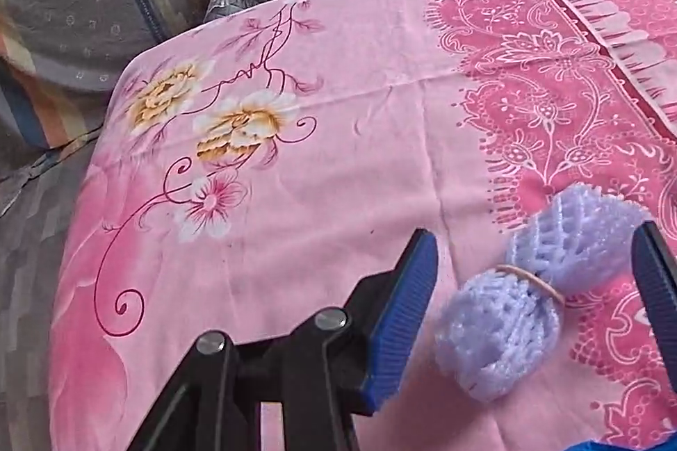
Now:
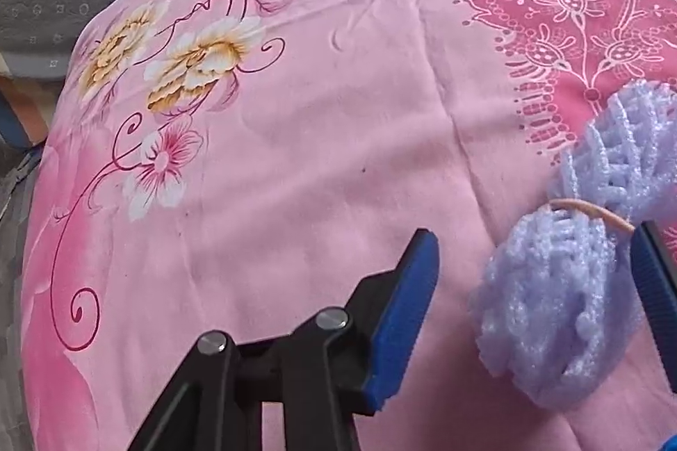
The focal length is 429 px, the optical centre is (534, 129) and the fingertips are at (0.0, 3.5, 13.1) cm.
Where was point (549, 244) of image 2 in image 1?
[481, 289]
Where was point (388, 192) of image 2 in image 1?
[387, 248]
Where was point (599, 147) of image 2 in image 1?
[535, 232]
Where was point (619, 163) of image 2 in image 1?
[548, 244]
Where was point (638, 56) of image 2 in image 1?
[591, 160]
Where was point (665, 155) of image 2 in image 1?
[586, 240]
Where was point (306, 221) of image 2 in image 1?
[325, 263]
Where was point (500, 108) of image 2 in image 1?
[476, 195]
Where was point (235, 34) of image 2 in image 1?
[274, 107]
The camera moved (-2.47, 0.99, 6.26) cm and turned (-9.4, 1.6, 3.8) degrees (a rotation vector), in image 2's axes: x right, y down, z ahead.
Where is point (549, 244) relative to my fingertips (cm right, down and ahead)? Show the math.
Match in image 1: (481, 289)
Lens distortion: small
Corrected for the turn = (481, 289) rotated by (9.4, -1.6, -3.8) degrees = (480, 217)
Disparity in x = 480 - 549 = -69 px
Pixels from centre = 480 - 534 = -54 px
Depth = (focal length * move right - pixels from centre * move ahead) / disparity = (429 * (-2.47) - (-54) * 6.26) / (-69) = (-1059.63 - (-338.04)) / (-69) = -721.59 / (-69) = 10.5 cm
Right of the camera = (x - centre x) * depth / focal length = (549 - 534) * 10.5 / 429 = 0.4 cm
Down from the camera = (y - centre y) * depth / focal length = (244 - 129) * 10.5 / 429 = 2.8 cm
From the fingertips = (right, down, depth) - fingertips = (0.4, 2.8, 10.5) - (0.0, 3.5, 13.1) = (0.4, -0.7, -2.6) cm
Would closing now pinch that exact spot? maybe
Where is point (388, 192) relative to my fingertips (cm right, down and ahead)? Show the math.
Match in image 1: (387, 248)
Lens distortion: small
Corrected for the turn = (387, 248) rotated by (9.4, -1.6, -3.8) degrees = (384, 185)
Disparity in y = 185 - 192 = -7 px, too small to triangulate
Estimated depth: about 16.2 cm
Right of the camera: about -5.8 cm
Down from the camera: about 2.5 cm
From the fingertips = (right, down, depth) - fingertips = (-5.8, 2.5, 16.2) - (0.0, 3.5, 13.1) = (-5.8, -1.0, 3.1) cm
Would closing now pinch that exact spot? no
